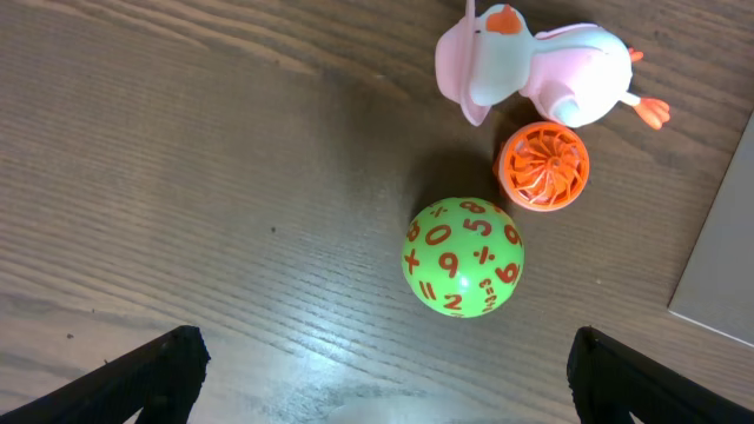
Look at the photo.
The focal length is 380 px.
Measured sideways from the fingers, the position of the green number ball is 4.1 cm right.
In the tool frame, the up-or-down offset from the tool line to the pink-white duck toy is 5.4 cm up.
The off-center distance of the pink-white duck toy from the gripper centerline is 9.5 cm right.
